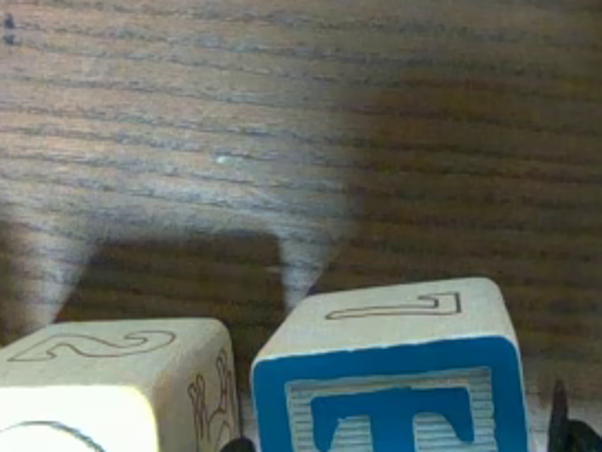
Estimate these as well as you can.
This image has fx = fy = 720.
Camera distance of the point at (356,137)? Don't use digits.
Eleven centimetres.
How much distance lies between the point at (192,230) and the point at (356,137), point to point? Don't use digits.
Three centimetres.
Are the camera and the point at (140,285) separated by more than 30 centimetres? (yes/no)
No.
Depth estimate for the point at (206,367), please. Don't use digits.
Ten centimetres.
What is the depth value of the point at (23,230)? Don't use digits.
Twelve centimetres.
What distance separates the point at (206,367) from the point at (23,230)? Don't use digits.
Four centimetres.
